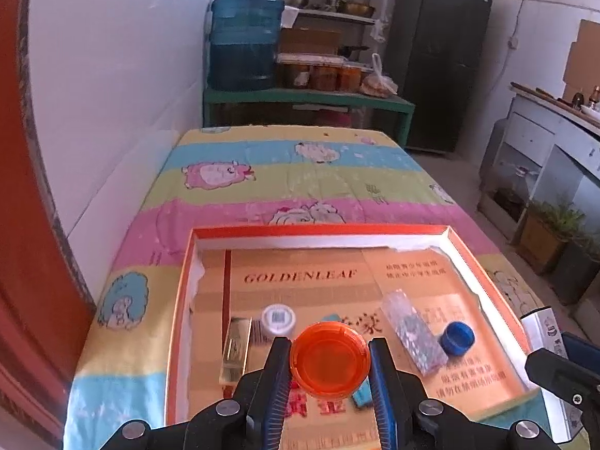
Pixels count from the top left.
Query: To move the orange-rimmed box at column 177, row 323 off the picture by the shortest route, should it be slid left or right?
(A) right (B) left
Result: B
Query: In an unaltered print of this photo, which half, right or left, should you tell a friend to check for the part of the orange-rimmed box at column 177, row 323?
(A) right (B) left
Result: B
